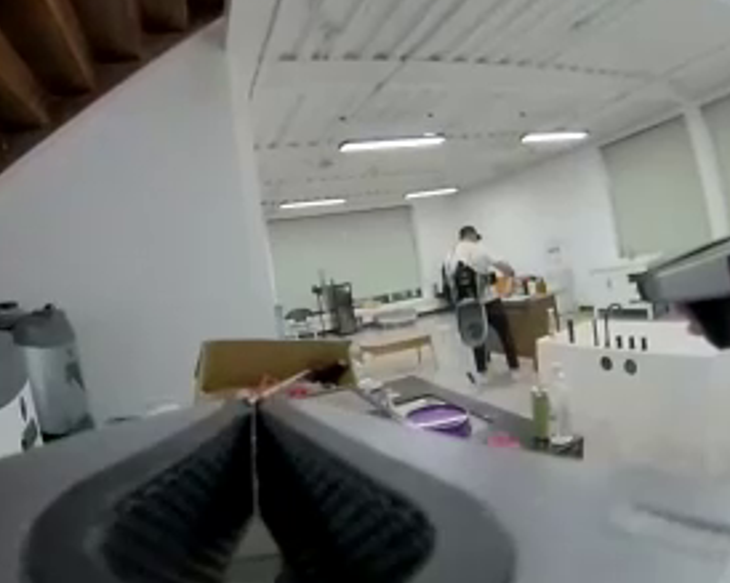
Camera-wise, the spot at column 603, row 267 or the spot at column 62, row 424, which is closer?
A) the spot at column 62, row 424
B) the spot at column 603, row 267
A
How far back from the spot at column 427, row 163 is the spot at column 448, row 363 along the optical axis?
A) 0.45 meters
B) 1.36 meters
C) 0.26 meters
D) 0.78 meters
D
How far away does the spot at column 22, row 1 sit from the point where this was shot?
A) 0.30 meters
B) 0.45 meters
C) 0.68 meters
C
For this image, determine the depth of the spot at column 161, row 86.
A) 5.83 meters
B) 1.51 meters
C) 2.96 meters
B
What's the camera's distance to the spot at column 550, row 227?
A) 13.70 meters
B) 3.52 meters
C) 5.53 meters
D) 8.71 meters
C
